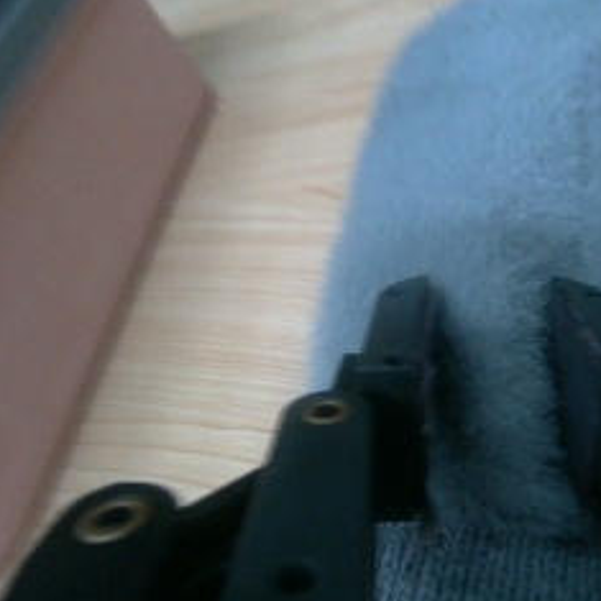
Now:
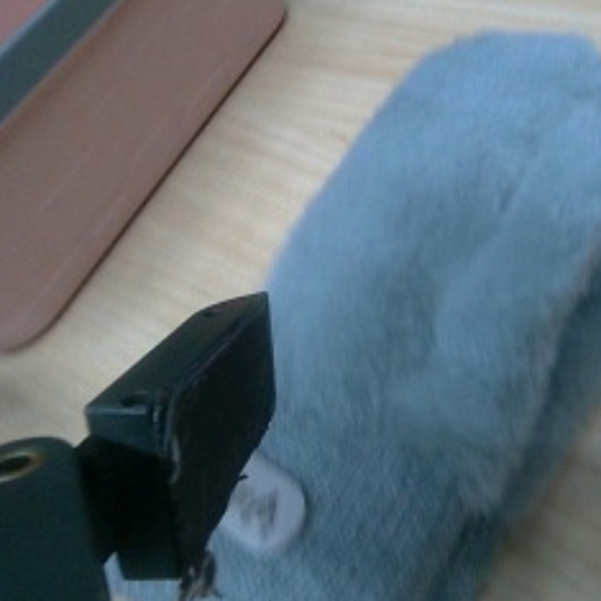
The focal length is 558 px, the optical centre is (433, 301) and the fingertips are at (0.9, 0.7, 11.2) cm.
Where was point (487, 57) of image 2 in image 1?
[488, 12]
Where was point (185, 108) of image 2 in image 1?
[127, 219]
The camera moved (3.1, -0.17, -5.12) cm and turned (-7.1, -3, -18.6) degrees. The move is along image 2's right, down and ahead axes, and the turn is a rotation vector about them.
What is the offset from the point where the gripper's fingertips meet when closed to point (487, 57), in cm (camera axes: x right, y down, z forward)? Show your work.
Match in image 1: (488, 12)
Lens distortion: small
With the camera's turn undone = (488, 12) rotated by (7.1, 3, 18.6) degrees = (631, -43)
Parallax in x = 631 - 487 = 144 px
Pixels from centre = 631 - 433 = 198 px
Depth = (focal length · move right - pixels from centre · move ahead) / parallax = (558 · 3.1 - 198 · (-5.12)) / 144 = (1729.8 - (-1013.76)) / 144 = 2743.56 / 144 = 19.1 cm
Right of the camera = (x - centre x) · depth / focal length = (487 - 433) · 19.1 / 558 = 1.8 cm
Down from the camera = (y - centre y) · depth / focal length = (57 - 301) · 19.1 / 558 = -8.4 cm
Offset = (right, down, depth) - fingertips = (1.8, -8.4, 19.1) - (0.9, 0.7, 11.2) = (0.9, -9.1, 7.9) cm
Would the fingertips close on that exact spot? no
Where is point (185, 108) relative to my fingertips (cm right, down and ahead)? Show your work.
Match in image 1: (127, 219)
Lens distortion: small
With the camera's turn undone = (127, 219) rotated by (7.1, 3, 18.6) degrees = (206, 60)
Parallax in y = 60 - 108 = -48 px
Pixels from centre = 60 - 301 = -241 px
Depth = (focal length · move down - pixels from centre · move ahead) / parallax = (558 · (-0.17) - (-241) · (-5.12)) / (-48) = (-94.86 - 1233.92) / (-48) = -1328.78 / (-48) = 27.7 cm
Right of the camera = (x - centre x) · depth / focal length = (185 - 433) · 27.7 / 558 = -12.3 cm
Down from the camera = (y - centre y) · depth / focal length = (108 - 301) · 27.7 / 558 = -9.6 cm
Offset = (right, down, depth) - fingertips = (-12.3, -9.6, 27.7) - (0.9, 0.7, 11.2) = (-13.2, -10.3, 16.5) cm
Would the fingertips close on that exact spot? no
